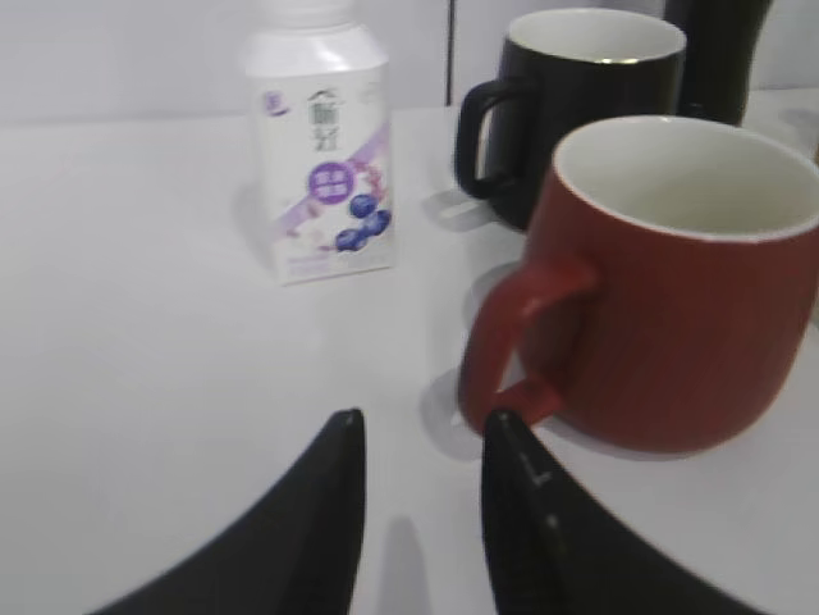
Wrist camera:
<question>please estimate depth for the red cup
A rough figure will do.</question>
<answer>The camera's distance to the red cup comes out to 17 centimeters.</answer>
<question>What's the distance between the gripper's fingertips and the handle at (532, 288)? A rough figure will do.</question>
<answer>From the fingertips, the distance to the handle at (532, 288) comes to 7 centimeters.</answer>
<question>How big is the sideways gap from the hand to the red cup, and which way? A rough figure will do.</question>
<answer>Laterally, the red cup lies away from the gripper tips by 6 centimeters right.</answer>
